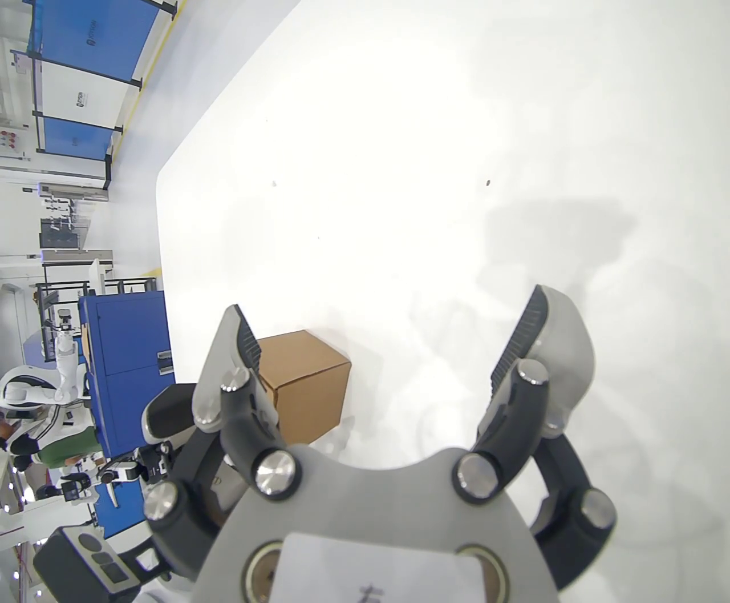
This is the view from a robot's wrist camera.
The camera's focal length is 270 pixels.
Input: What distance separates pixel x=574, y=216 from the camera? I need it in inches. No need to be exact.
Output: 6 in
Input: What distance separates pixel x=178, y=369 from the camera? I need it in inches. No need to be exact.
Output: 24 in
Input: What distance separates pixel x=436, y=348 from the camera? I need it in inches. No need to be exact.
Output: 8 in
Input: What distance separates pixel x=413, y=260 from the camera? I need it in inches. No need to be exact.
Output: 9 in
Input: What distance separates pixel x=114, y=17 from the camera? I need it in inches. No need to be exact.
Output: 93 in
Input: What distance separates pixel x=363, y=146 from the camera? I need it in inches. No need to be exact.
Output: 9 in
